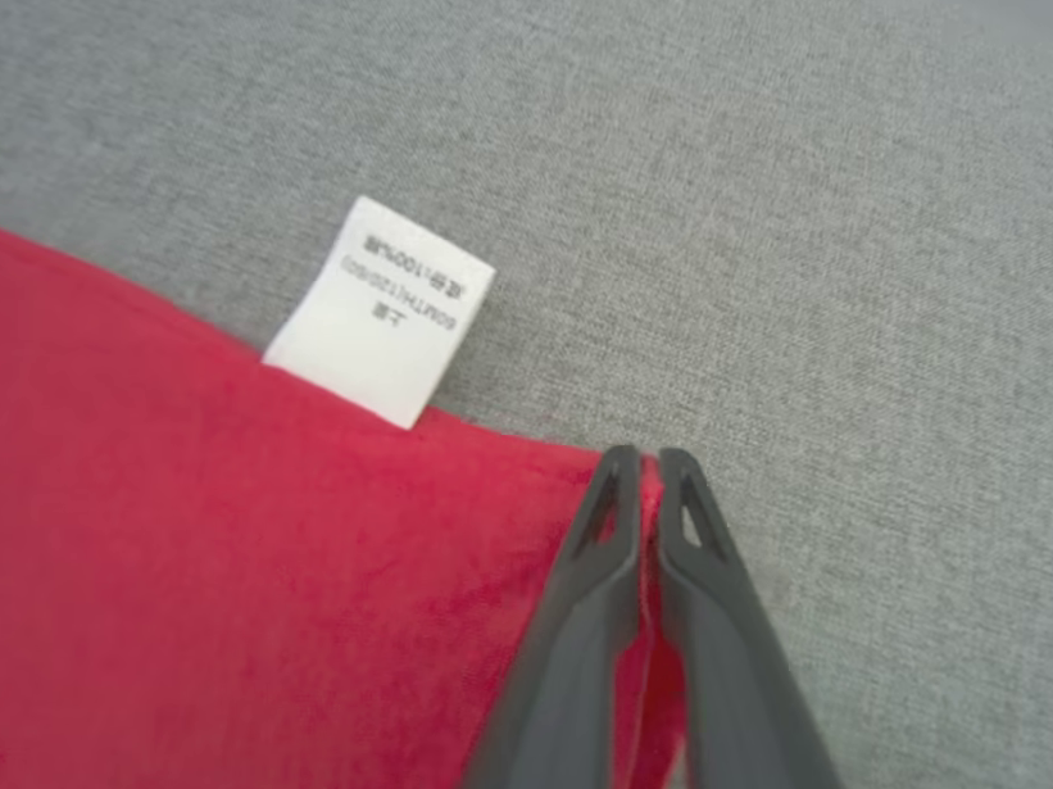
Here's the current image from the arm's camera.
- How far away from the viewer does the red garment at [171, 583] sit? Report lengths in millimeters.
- Its depth is about 101 mm.
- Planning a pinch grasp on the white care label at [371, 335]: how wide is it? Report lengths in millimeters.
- I'd say 26 mm.
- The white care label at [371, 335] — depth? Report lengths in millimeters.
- Looks like 109 mm.
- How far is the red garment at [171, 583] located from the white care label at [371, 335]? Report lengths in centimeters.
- ~5.1 cm
